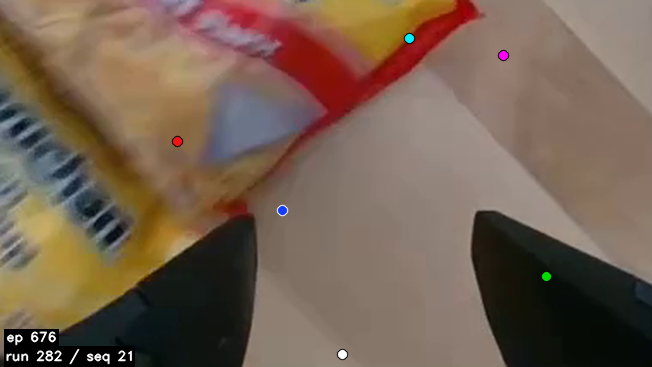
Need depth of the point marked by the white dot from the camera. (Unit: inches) 8.1 in
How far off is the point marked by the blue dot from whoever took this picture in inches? 8.0 in
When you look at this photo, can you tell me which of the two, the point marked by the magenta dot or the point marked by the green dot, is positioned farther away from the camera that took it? the point marked by the magenta dot
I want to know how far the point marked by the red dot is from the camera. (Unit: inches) 6.2 in
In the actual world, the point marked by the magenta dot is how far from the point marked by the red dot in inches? 4.8 in
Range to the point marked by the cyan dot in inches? 6.9 in
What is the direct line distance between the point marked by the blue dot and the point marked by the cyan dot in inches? 2.9 in
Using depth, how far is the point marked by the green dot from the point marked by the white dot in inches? 5.4 in
